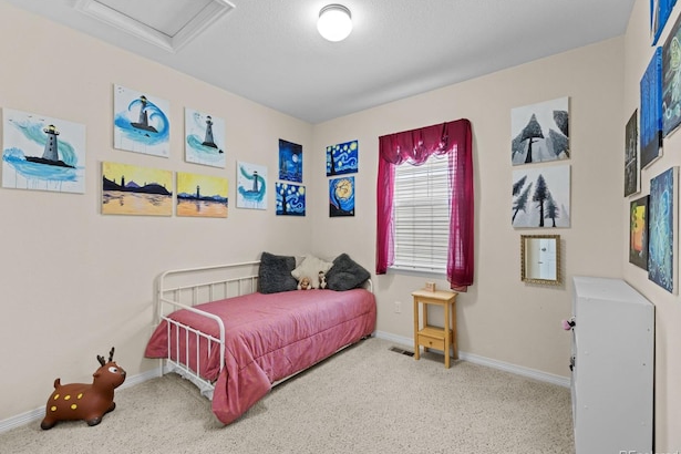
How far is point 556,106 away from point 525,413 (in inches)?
88.3

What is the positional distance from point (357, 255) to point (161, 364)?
85.0 inches

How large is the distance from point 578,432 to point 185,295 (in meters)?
2.87

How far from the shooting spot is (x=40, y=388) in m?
1.93

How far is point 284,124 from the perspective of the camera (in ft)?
12.0

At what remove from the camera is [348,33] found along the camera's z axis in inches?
77.5

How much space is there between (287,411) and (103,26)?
2879 millimetres

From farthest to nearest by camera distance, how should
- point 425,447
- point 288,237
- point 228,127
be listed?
point 288,237 > point 228,127 > point 425,447

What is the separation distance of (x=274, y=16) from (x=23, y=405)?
2925 millimetres

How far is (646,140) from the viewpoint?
1.56 m

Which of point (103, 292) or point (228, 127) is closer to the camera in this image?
point (103, 292)

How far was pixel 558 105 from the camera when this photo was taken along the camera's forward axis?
7.84 feet

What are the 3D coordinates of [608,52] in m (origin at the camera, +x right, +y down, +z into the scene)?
(1.93, -1.26, 2.22)

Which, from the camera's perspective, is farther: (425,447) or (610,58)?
(610,58)

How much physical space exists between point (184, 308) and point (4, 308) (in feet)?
3.21

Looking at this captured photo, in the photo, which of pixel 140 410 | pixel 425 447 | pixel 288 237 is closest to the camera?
pixel 425 447

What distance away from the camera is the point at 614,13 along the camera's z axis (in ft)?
6.43

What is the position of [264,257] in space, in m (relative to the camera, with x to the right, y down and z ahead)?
(-0.83, 0.33, 3.29)

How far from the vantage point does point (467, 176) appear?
2.76 m

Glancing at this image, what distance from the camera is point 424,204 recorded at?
3141 mm

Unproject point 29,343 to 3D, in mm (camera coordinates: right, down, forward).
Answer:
(-1973, 741, 1891)

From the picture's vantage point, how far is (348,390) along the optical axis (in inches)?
89.6

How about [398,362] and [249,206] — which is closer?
[398,362]
